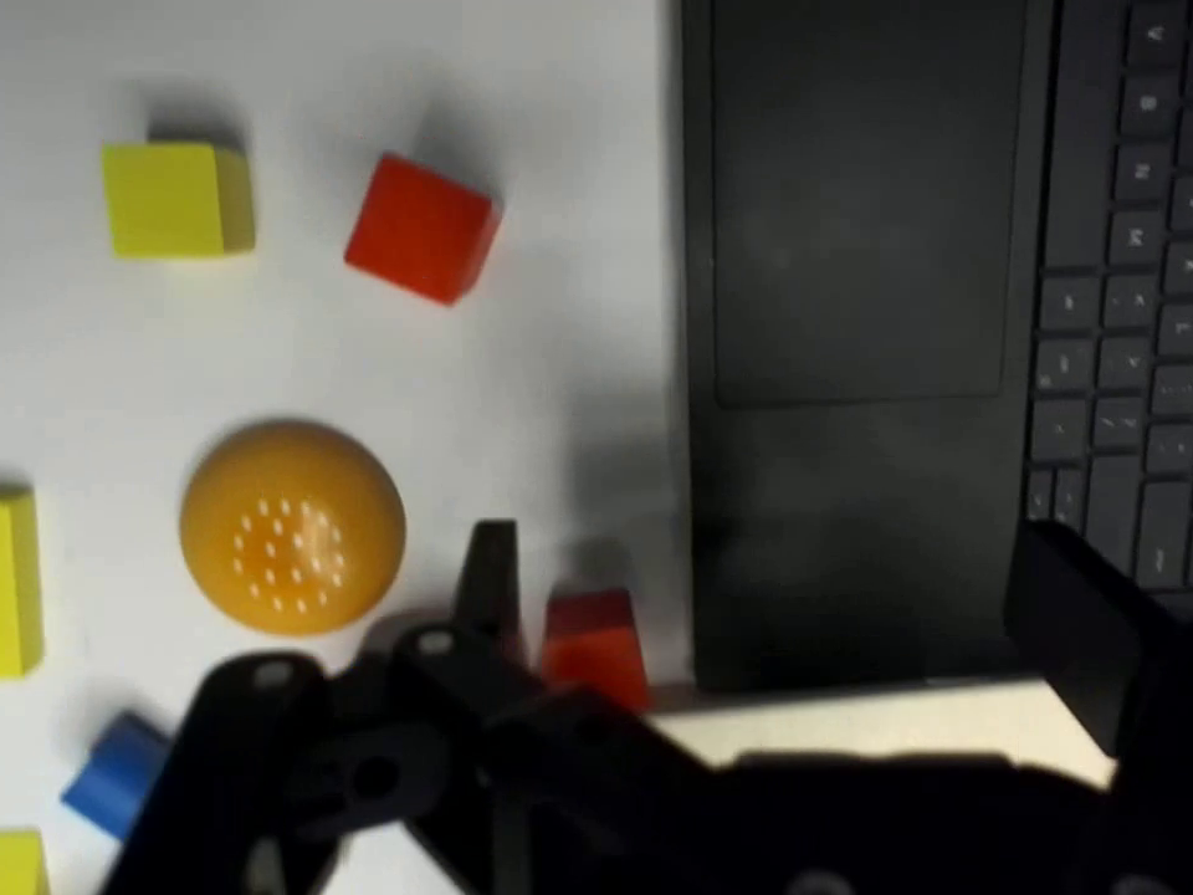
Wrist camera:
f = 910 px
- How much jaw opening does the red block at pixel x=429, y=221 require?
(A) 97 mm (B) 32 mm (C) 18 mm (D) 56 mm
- B
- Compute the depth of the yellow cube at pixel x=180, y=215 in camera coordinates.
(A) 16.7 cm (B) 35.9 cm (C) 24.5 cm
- C
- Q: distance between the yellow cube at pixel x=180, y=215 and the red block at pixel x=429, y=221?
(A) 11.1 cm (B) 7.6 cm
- B
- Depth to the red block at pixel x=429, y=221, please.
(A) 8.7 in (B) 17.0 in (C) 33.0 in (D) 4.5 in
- A
